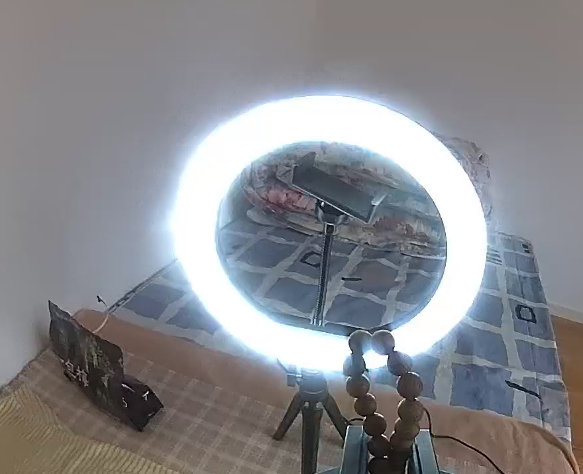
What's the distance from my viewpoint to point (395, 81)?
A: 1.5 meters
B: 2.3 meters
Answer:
A
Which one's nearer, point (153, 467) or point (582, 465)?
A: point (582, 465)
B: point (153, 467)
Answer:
B
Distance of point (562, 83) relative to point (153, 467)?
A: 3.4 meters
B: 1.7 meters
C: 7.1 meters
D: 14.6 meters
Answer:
B
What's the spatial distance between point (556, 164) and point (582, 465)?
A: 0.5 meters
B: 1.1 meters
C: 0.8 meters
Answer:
B
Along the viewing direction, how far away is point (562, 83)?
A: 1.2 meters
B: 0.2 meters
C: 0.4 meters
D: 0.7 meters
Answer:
A
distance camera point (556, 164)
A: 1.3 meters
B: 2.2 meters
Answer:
A
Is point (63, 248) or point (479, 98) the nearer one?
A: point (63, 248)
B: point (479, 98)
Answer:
A
